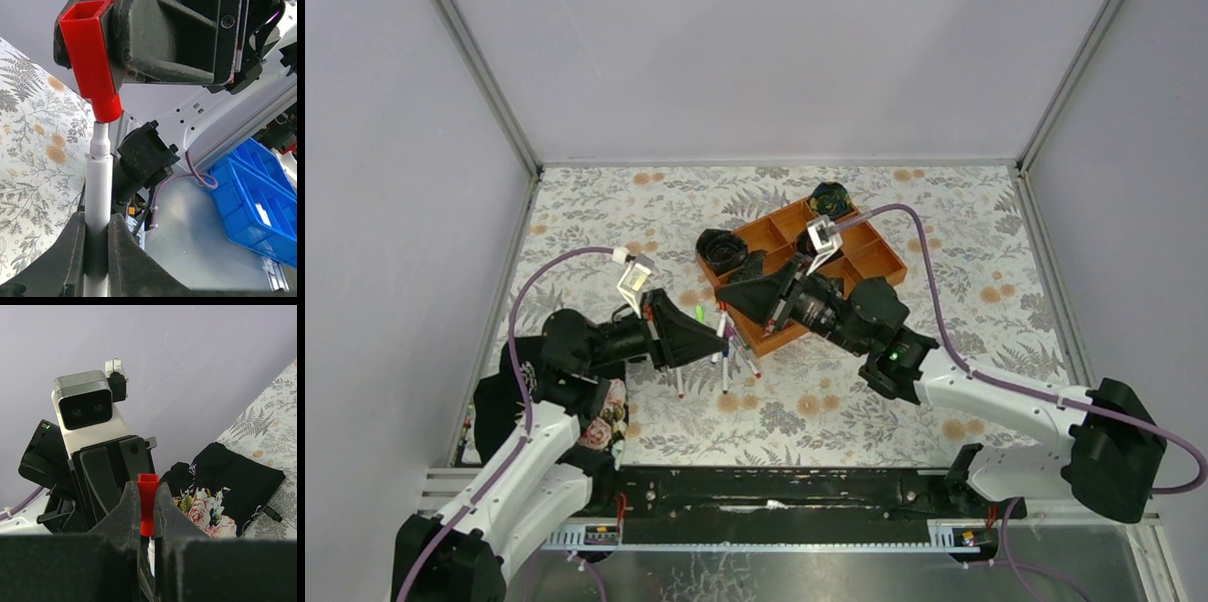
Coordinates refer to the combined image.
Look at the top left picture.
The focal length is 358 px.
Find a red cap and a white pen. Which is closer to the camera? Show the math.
Red cap: at (89, 52), depth ≈ 9.4 cm
White pen: at (99, 185), depth ≈ 11.8 cm
Depths: 9.4 < 11.8
Closer to the camera: red cap
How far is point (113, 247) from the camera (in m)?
0.101
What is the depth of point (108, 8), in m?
0.092
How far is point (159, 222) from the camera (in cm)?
68.0
